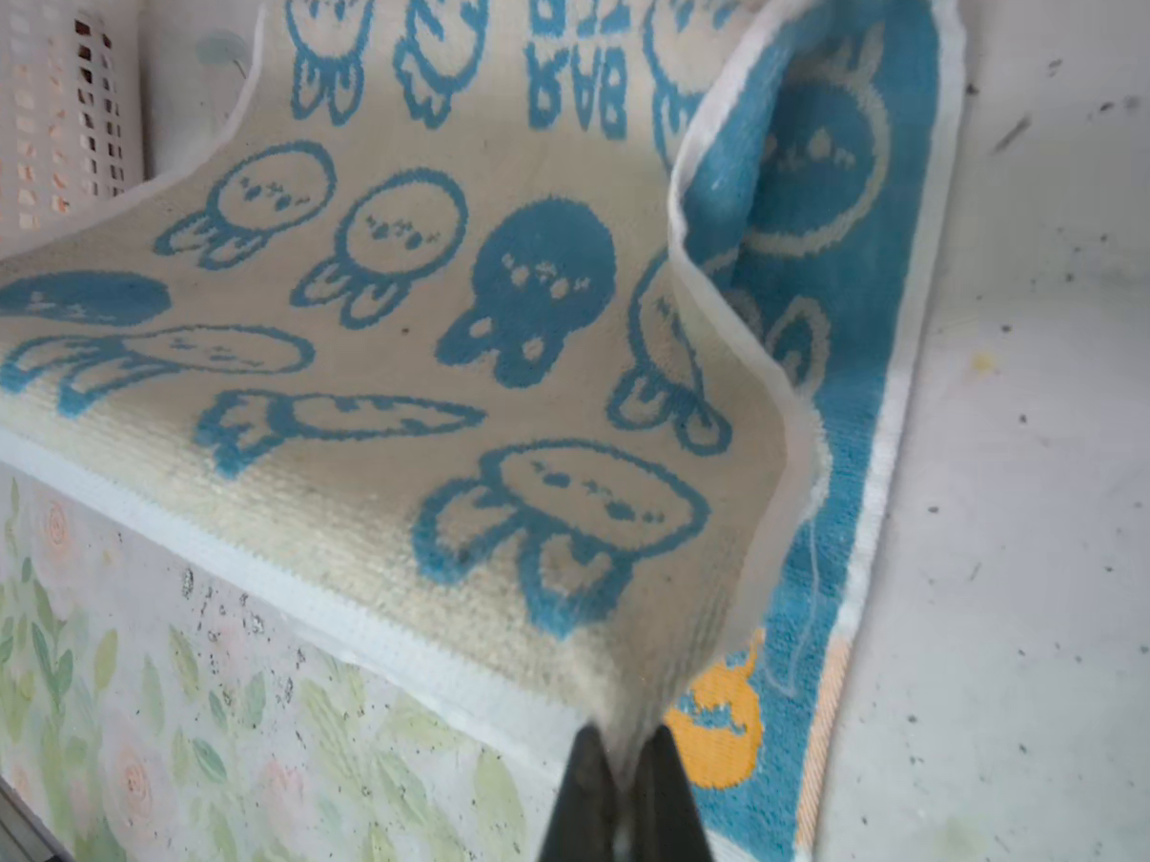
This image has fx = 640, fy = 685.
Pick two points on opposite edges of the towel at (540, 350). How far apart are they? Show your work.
Physical span ≈ 27.0 cm
Opposite edges: (56, 236), (898, 435)
Span in the image = √((898 - 56)² + (435 - 236)²) = 865 px
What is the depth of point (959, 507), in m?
0.160
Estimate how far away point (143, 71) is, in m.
0.360
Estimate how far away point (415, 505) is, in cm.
11.6
